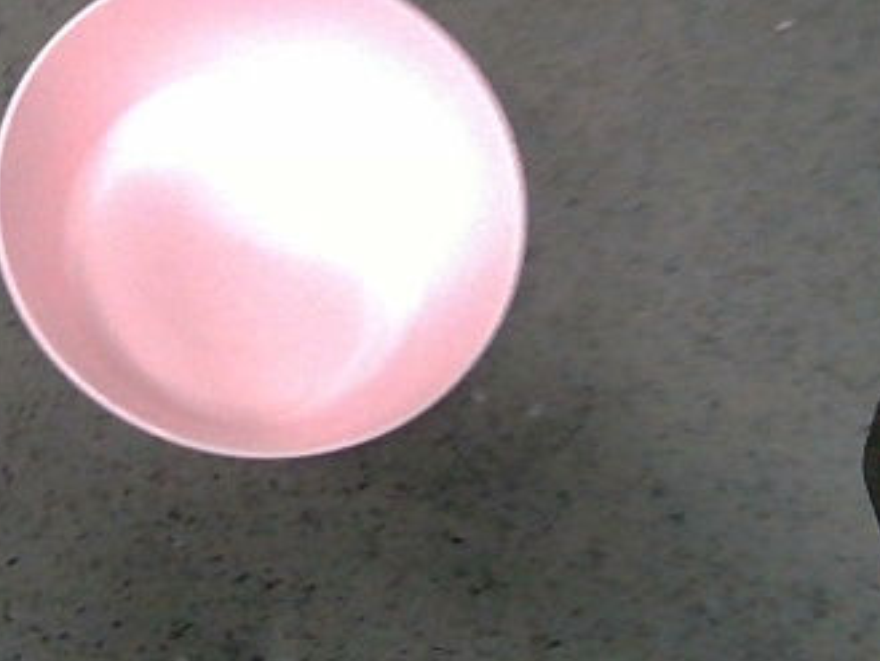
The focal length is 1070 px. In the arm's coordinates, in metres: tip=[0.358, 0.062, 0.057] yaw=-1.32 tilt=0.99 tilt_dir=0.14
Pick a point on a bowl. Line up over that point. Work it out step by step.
Bowl: pixel (258, 207)
Going straight down, the gripper lands at: (230, 589)
Gap right in the image ≈ 0.002 m
Gap up in the image ≈ 0.095 m
Image right, in the arm's axes = (cos(yaw), sin(yaw)) = (cos(-1.32), sin(-1.32)) = (0.248, -0.969)
Image up, in the arm's axes = (-sin(yaw), cos(yaw)) = (0.969, 0.248)
Move = gap right × image right + gap up × image up = 0.002 × (0.248, -0.969) + 0.095 × (0.969, 0.248) = (0.093, 0.022) m
Target = tip + move = (0.358, 0.062) + (0.093, 0.022) = (0.451, 0.084) m
Length of the move = √(0.093² + 0.022²) = 0.096 m
Lined up before the move (within 0.02 m)? 0.096 ≥ 0.02, so no
